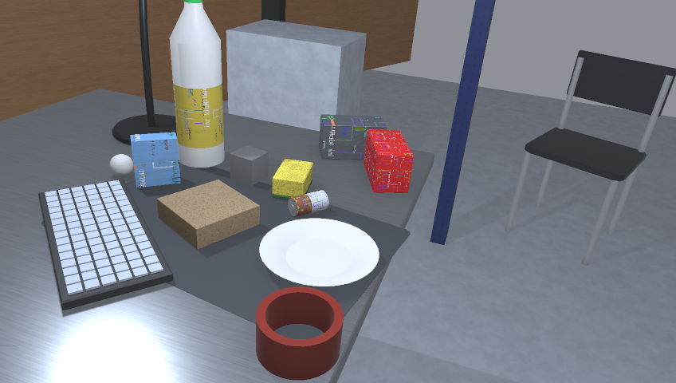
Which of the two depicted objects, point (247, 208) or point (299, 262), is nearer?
point (299, 262)

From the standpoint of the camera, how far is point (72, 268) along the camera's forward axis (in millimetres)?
642

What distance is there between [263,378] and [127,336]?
16.8 cm

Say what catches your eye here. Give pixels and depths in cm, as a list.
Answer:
- battery (308, 203): 82.2 cm
- box (387, 161): 90.3 cm
- sponge (292, 179): 86.5 cm

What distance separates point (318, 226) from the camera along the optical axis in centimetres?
78.6

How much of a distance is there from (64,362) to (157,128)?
641mm

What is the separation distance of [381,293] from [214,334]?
148.9 centimetres

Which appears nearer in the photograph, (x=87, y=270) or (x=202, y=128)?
(x=87, y=270)

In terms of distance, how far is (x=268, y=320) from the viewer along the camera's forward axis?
1.876 ft

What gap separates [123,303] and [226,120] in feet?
2.176

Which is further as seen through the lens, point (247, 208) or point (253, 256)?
point (247, 208)

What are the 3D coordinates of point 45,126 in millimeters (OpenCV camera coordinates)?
(-635, -141, 1092)

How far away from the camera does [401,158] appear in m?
0.903

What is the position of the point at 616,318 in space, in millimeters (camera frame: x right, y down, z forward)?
(1098, 501, 1986)

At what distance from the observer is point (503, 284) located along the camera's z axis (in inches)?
83.87

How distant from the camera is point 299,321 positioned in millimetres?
607

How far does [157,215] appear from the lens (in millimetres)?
802

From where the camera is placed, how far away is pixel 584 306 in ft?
6.685
